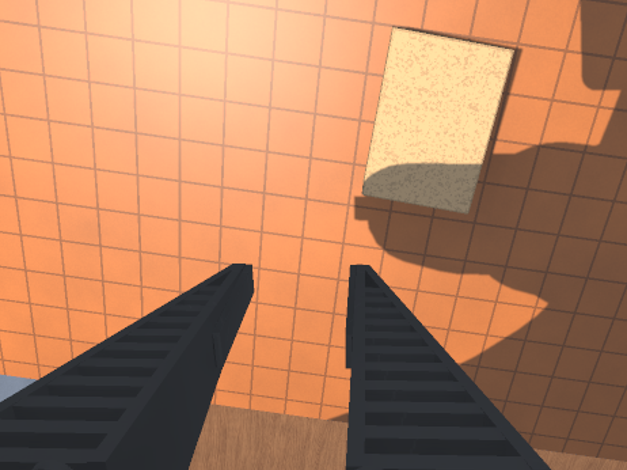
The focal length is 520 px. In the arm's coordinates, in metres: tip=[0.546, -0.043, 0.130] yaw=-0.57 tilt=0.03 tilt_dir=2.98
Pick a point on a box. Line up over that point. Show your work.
Box: pixel (434, 118)
Where the gripper would land: (333, 175)
Offset right in the image: about 0.040 m
Offset up in the image: about 0.029 m
Image right, in the arm's axes = (cos(yaw), sin(yaw)) = (cos(-0.57), sin(-0.57)) = (0.842, -0.540)
Image up, in the arm's axes = (-sin(yaw), cos(yaw)) = (0.540, 0.842)
Move = offset right * image right + offset up * image up = 0.040 * (0.842, -0.540) + 0.029 * (0.540, 0.842) = (0.049, 0.003) m
Target = tip + move = (0.546, -0.043) + (0.049, 0.003) = (0.595, -0.040) m
Distance to move = sqrt(0.049^2 + 0.003^2) = 0.049 m
Lined up before the move (within 0.02 m)? 0.049 >= 0.02, so no
